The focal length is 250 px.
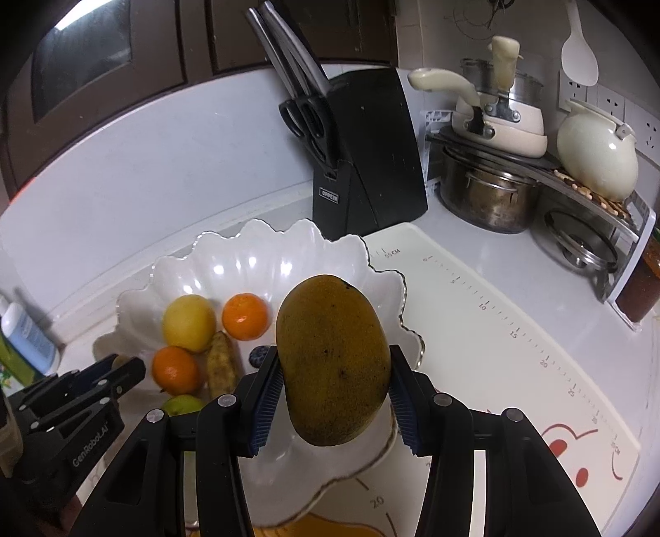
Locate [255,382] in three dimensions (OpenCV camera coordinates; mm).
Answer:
(-29, 37, 88)

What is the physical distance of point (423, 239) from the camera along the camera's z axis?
1.122 ft

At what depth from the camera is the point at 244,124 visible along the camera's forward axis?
270mm

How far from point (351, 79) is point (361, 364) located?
0.891 ft

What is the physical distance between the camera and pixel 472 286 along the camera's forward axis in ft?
0.891

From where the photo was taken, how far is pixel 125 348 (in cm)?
18.4

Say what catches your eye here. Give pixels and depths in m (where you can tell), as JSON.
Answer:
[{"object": "cream measuring mat", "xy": [516, 330], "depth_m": 0.219}, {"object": "black knife block", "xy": [367, 153], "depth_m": 0.258}, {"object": "large yellow-brown mango", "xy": [333, 357], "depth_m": 0.093}, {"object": "cream kettle", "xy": [596, 150]}]

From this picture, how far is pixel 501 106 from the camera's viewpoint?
0.235 metres

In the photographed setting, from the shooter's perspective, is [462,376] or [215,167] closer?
[462,376]

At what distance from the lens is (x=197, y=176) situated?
0.279 metres

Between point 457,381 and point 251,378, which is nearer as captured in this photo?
point 251,378

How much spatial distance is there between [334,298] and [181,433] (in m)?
0.081

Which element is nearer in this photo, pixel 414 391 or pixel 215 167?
pixel 414 391

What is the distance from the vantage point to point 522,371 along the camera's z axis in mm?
186

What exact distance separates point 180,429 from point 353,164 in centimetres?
27.7

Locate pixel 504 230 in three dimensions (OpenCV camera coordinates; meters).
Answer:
(0.281, -0.088, 0.345)

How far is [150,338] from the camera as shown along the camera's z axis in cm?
21.4

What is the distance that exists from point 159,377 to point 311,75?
0.984 ft
